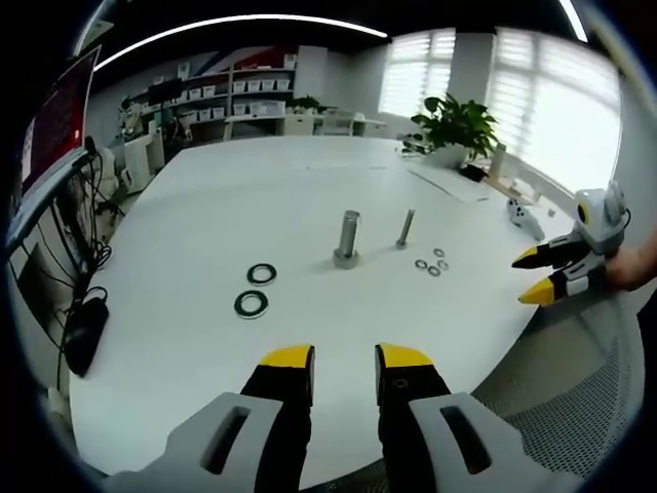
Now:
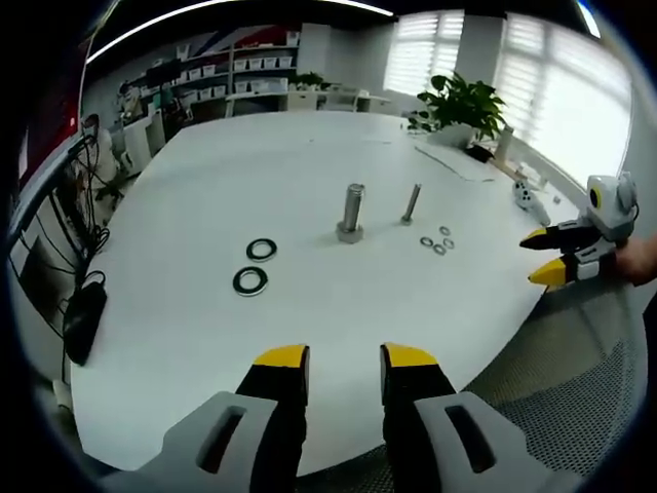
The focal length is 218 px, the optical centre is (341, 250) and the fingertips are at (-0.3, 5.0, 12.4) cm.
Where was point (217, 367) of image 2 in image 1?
[217, 384]
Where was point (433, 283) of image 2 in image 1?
[428, 304]
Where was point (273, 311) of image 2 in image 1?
[273, 333]
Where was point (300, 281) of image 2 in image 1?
[299, 305]
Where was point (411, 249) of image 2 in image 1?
[405, 271]
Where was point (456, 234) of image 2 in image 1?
[450, 256]
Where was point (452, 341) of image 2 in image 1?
[447, 355]
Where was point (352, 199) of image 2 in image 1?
[348, 226]
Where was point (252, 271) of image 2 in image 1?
[253, 294]
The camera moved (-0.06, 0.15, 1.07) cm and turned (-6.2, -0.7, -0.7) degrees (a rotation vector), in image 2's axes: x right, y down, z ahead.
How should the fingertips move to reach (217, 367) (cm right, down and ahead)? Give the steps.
Same point in image 1: (217, 384)
Lens distortion: too large to triangulate
Depth by eye ≈ 13.7 cm
Right of the camera ≈ -10.1 cm
Down from the camera ≈ 9.5 cm
From the fingertips = (right, down, depth) - fingertips = (-10.1, 9.5, 13.7) - (-0.3, 5.0, 12.4) = (-9.8, 4.5, 1.3) cm
If I closed now, would that point be between the fingertips? no
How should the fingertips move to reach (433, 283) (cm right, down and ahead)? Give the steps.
Same point in image 1: (428, 304)
Lens distortion: small
With the camera's turn undone = (428, 304) rotated by (6.2, 0.7, 0.7) degrees = (429, 281)
Disparity in x = 429 - 433 = -4 px, too small to triangulate
Depth by eye ≈ 22.7 cm
Right of the camera ≈ 10.4 cm
Down from the camera ≈ 3.8 cm
From the fingertips = (right, down, depth) - fingertips = (10.4, 3.8, 22.7) - (-0.3, 5.0, 12.4) = (10.7, -1.2, 10.3) cm
If I closed now, would that point be between the fingertips? no
